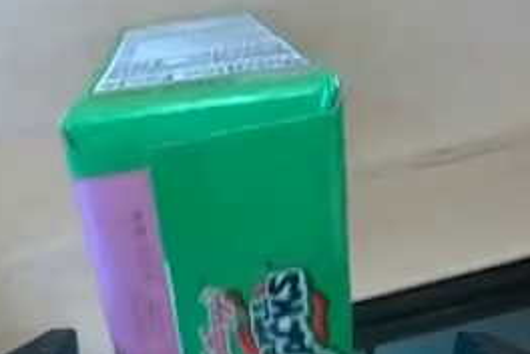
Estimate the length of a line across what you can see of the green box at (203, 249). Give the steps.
Physical size ≈ 4.0 cm
Edge pixels: (94, 264), (345, 230)
Size in the image = √((345 − 94)² + (264 − 230)²) = 253 px
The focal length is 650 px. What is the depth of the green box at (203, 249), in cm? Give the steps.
Depth = focal length × physical size ÷ size in the image = 650 × 4.0 ÷ 253 = 10.3 cm
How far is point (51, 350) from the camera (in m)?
0.094
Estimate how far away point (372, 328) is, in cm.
25.4
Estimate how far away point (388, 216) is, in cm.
23.5
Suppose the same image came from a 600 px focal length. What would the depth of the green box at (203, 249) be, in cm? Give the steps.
Depth = focal length × physical size ÷ size in the image = 600 × 4.0 ÷ 253 = 9.5 cm
